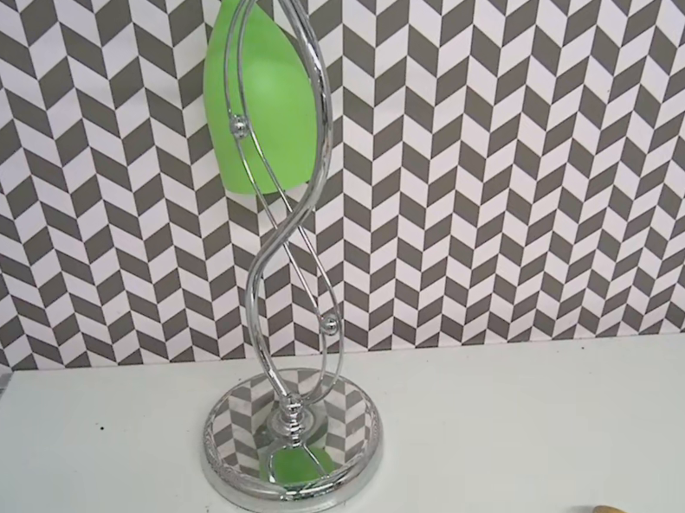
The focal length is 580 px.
In terms of depth, which comes first from the camera: the surface at x=174, y=462 or the surface at x=416, y=278? the surface at x=174, y=462
I'm trying to tell which is farther from the camera, the surface at x=520, y=22 or the surface at x=631, y=343. the surface at x=631, y=343
Does the surface at x=226, y=80 lie beyond 20 in of the camera? Answer yes or no. no
Range to the surface at x=86, y=476? Roughly is fine. 18 in
Under 29 in from the camera, the surface at x=80, y=212? Answer yes or no. yes
